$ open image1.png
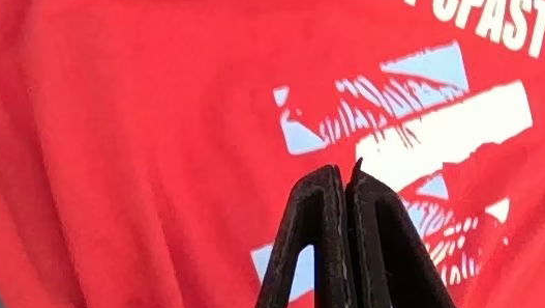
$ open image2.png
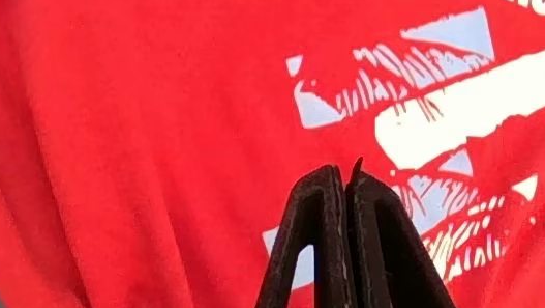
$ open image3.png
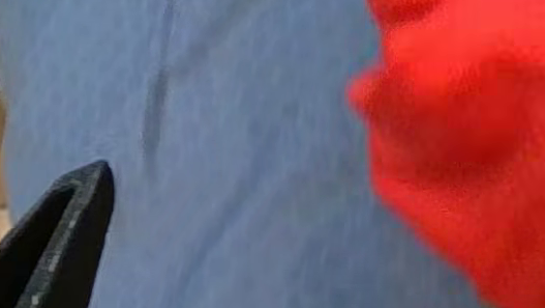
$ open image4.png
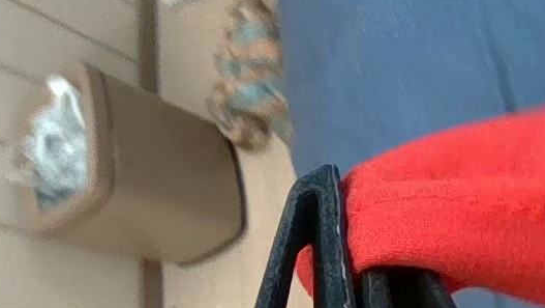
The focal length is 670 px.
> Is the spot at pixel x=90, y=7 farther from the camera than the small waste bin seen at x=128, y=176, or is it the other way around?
the spot at pixel x=90, y=7
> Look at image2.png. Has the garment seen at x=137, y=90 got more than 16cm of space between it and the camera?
Yep
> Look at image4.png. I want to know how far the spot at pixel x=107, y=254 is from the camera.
114.5cm, roughly.
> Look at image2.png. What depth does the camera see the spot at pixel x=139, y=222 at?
20.4cm, roughly.
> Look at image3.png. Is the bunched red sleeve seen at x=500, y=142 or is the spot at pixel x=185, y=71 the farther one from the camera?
The spot at pixel x=185, y=71 sits farther back.
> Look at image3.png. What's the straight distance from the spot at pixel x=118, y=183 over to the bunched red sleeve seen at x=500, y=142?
It's about 12.1cm.
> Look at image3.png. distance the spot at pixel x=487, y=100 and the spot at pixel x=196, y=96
I get 10.2cm.
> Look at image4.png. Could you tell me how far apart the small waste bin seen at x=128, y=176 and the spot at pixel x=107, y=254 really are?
I get 24.3cm.
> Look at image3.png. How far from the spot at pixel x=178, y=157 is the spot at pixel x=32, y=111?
approx 6.2cm
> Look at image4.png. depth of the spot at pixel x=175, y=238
It's about 110.8cm away.
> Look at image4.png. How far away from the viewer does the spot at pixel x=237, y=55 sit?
I'd estimate 115.7cm.
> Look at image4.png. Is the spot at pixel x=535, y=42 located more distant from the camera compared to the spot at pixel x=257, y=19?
Nope
